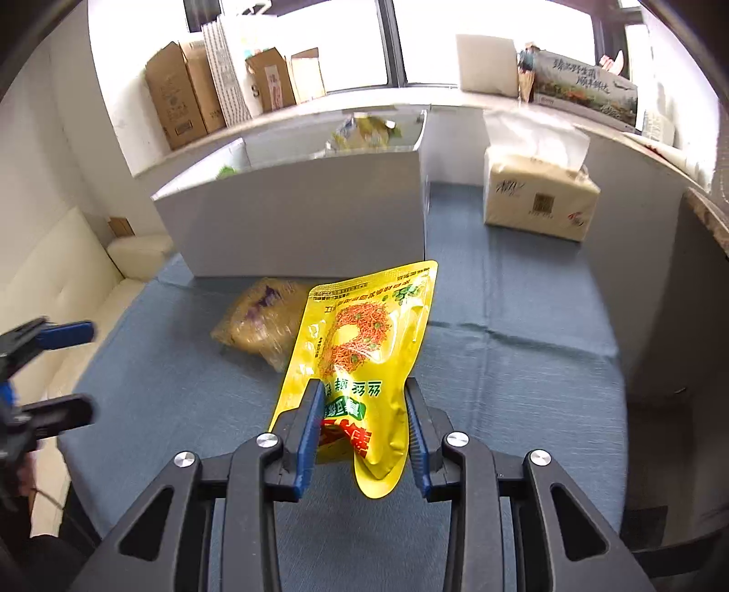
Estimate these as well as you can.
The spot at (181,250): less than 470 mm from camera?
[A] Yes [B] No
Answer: A
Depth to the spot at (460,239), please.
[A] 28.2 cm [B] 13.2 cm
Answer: A
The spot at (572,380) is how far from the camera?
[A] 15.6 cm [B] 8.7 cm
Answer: A
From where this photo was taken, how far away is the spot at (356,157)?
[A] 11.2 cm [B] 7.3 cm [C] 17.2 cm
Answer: C
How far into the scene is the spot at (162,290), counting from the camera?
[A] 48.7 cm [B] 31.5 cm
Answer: B
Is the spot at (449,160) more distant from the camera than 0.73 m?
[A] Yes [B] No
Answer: B
